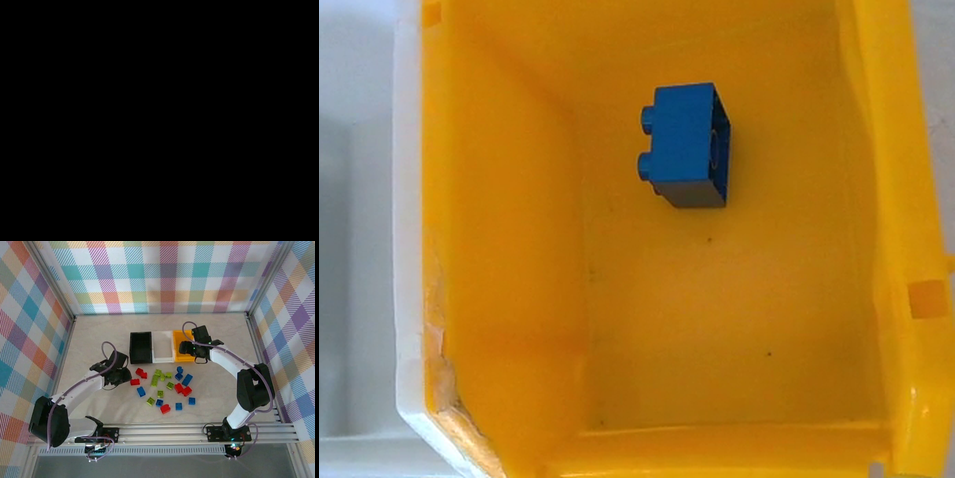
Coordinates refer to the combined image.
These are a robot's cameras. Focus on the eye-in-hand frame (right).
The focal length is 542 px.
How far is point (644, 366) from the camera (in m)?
0.198
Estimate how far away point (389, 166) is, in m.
0.247
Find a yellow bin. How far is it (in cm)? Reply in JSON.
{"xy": [500, 245], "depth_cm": 15.8}
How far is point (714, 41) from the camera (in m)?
0.199
